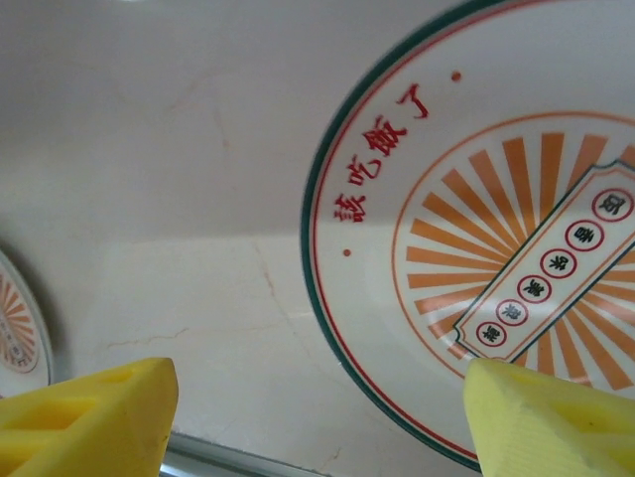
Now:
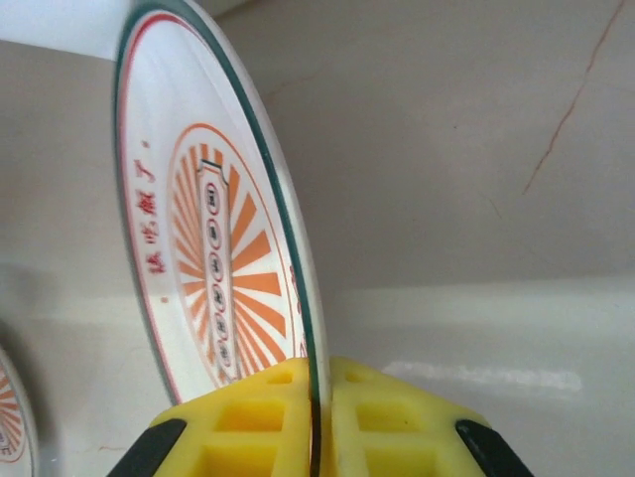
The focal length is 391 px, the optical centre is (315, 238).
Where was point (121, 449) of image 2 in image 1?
[128, 343]
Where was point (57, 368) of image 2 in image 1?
[63, 276]
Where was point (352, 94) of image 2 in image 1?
out of view
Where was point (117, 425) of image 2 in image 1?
[123, 321]
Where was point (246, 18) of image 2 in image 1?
out of view
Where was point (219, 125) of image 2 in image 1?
out of view
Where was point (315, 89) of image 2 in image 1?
out of view
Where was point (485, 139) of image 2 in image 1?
out of view
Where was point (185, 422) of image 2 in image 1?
on the gripper
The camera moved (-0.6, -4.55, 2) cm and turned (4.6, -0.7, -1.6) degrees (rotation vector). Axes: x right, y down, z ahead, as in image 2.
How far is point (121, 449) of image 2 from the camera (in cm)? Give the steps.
In image 1: (128, 343)
Lens distortion: small
With the camera's turn undone = (128, 343) rotated by (-4.6, 0.7, 1.6) degrees = (126, 371)
Disparity in y = 371 - 449 = -78 px
Pixels from centre = 371 - 238 = 133 px
Depth = (focal length × move down - pixels from centre × move ahead) / disparity = (391 × (-4.55) - 133 × 2) / (-78) = (-1779.05 - 266) / (-78) = -2045.05 / (-78) = 26.2 cm
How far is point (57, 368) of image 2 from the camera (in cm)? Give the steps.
In image 1: (63, 276)
Lens distortion: small
With the camera's turn undone = (63, 276) rotated by (-4.6, 0.7, 1.6) degrees = (66, 301)
Disparity in y = 301 - 368 = -67 px
Pixels from centre = 301 - 238 = 63 px
Depth = (focal length × move down - pixels from centre × move ahead) / disparity = (391 × (-4.55) - 63 × 2) / (-67) = (-1779.05 - 126) / (-67) = -1905.05 / (-67) = 28.4 cm
